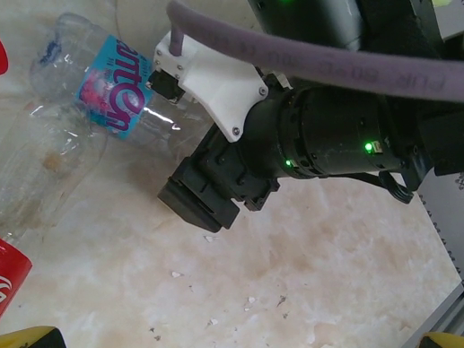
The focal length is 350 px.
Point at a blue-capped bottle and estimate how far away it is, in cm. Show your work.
Pixel: (84, 65)
Endpoints: (102, 125), (142, 56)
Apparent size = sqrt((142 - 102)**2 + (125 - 56)**2) = 80 px
Real size ~ 6.5 cm
Distance from the camera = focal length * real size / apparent size = 350 * 6.5 / 80 = 28.4 cm
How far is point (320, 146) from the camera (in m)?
0.20
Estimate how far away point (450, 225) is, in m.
0.66
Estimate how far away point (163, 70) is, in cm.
22.4
